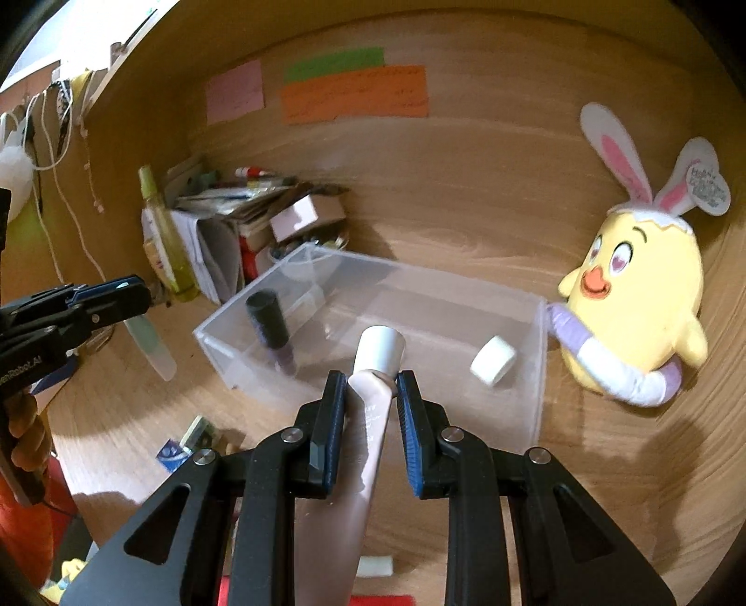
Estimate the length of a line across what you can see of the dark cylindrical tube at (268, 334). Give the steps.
True size: about 2.5 cm
Opposite edges: (258, 338), (287, 329)
Apparent size = sqrt((287 - 258)^2 + (338 - 329)^2) = 30 px
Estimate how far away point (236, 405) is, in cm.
24.4
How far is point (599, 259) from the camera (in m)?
0.186
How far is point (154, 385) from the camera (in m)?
0.261
